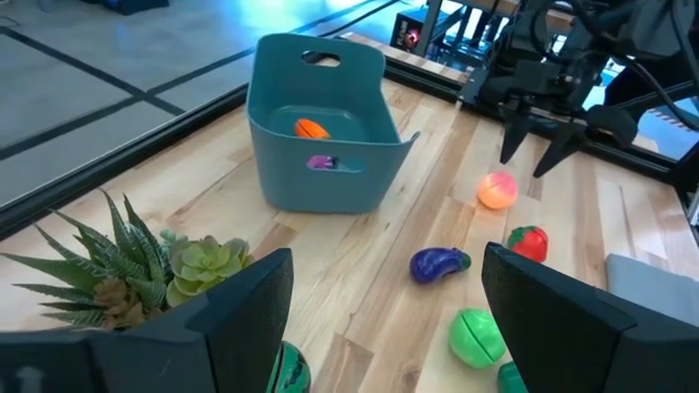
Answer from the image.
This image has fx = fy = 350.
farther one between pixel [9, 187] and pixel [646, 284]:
Pixel [9, 187]
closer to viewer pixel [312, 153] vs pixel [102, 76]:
Pixel [312, 153]
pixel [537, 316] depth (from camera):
78 mm
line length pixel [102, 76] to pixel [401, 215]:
2471 mm
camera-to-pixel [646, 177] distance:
654 mm
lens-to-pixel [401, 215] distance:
459 mm
